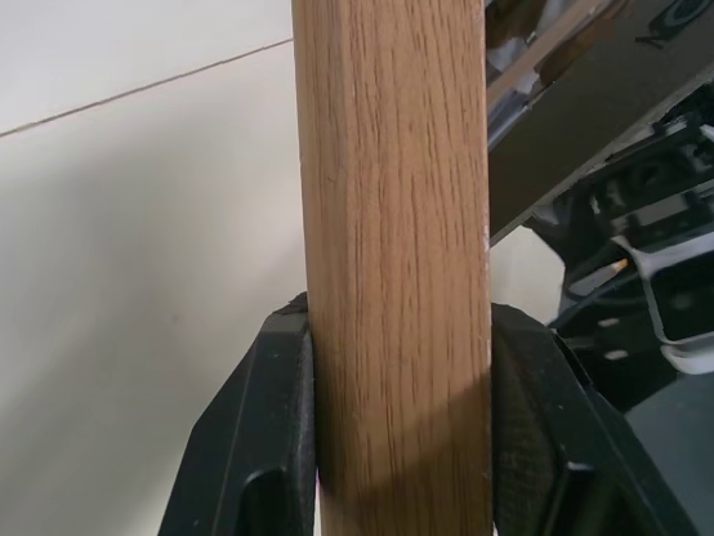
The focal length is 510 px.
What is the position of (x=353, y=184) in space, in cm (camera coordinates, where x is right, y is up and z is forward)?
(0.0, 1.3, 7.7)

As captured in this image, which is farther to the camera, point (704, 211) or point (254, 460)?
point (704, 211)

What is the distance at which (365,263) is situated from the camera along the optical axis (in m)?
0.08

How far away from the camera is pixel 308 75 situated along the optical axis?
86mm

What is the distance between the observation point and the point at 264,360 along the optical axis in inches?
2.97

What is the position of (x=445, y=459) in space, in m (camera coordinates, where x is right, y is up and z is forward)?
(0.013, -0.029, 0.075)

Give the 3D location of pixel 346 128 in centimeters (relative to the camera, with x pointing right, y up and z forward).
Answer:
(-0.2, 2.2, 7.8)

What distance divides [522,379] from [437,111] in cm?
4.2

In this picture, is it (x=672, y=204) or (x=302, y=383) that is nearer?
(x=302, y=383)

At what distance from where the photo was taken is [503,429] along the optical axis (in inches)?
2.94

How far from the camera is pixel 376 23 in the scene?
7.9cm

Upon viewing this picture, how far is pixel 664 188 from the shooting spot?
215 mm

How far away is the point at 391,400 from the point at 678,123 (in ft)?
0.67

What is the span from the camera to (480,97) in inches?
3.14

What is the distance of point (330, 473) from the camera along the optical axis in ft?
0.27

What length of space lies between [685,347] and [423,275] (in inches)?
7.52

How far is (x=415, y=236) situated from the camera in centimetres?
7.7

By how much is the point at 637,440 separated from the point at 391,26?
69mm

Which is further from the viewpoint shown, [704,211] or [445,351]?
[704,211]
